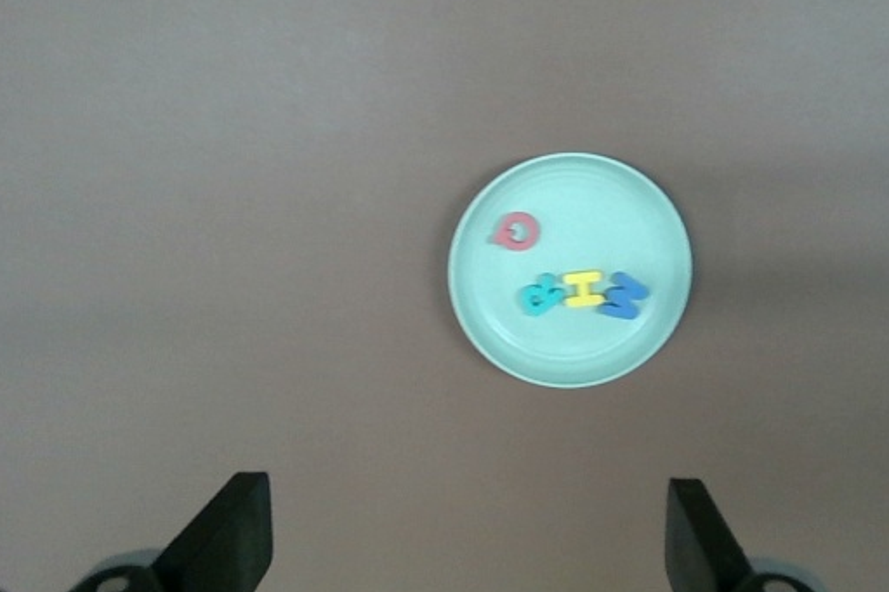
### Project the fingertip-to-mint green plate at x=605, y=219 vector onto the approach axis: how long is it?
41.2 centimeters

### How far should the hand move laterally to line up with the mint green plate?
Right by 8.8 centimeters

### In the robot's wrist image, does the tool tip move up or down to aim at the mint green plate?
Up

